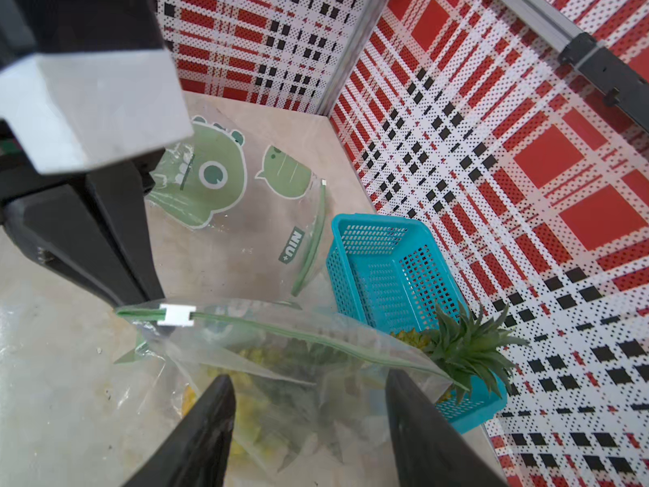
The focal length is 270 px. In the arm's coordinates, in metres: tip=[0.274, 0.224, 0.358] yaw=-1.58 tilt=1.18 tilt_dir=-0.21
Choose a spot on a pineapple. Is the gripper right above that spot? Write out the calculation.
Pineapple: at (463, 345)
Spot straight below the gripper: (187, 450)
Gap right in the image ≈ 0.275 m
Gap up in the image ≈ 0.098 m
Image right, in the arm's axes = (cos(yaw), sin(yaw)) = (cos(-1.58), sin(-1.58)) = (-0.009, -1.000)
Image up, in the arm's axes = (-sin(yaw), cos(yaw)) = (1.000, -0.009)
Move = gap right × image right + gap up × image up = 0.275 × (-0.009, -1.000) + 0.098 × (1.000, -0.009) = (0.096, -0.276) m
New position = tip + move = (0.274, 0.224) + (0.096, -0.276) = (0.370, -0.052) m
Distance to move = √(0.096² + (-0.276)²) = 0.292 m
Lined up (within 0.02 m)? 0.292 ≥ 0.02, so no
